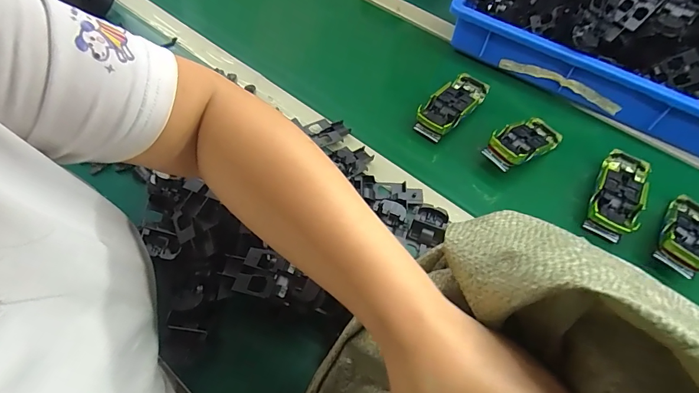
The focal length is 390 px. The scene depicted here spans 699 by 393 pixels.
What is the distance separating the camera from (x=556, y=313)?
22.5 centimetres

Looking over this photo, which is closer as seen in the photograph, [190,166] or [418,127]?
[190,166]

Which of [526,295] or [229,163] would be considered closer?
[526,295]

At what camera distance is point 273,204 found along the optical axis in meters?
0.242

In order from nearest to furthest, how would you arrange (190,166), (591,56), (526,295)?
(526,295) → (190,166) → (591,56)

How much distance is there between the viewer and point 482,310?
0.223m

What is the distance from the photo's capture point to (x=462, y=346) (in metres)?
0.196

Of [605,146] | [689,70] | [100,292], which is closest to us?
[100,292]

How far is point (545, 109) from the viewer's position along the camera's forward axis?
25.33 inches

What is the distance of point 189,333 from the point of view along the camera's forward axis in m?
0.355

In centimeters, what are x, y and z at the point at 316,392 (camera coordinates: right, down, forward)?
(-2.6, 15.0, 29.9)

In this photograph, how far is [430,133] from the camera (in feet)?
1.781

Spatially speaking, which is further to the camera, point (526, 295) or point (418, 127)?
point (418, 127)

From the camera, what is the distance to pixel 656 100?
530mm

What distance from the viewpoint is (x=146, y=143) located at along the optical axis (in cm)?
24.9

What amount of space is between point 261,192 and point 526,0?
21.49 inches

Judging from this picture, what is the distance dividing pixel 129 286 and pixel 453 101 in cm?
45.9

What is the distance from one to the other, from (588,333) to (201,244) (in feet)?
1.077

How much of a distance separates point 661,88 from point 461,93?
0.254 metres

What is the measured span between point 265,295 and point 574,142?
56.1cm

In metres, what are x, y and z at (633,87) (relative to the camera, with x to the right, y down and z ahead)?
(0.389, -0.150, 0.534)

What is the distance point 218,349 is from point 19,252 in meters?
0.196

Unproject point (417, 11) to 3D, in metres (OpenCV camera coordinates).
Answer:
(0.128, -0.348, 0.735)
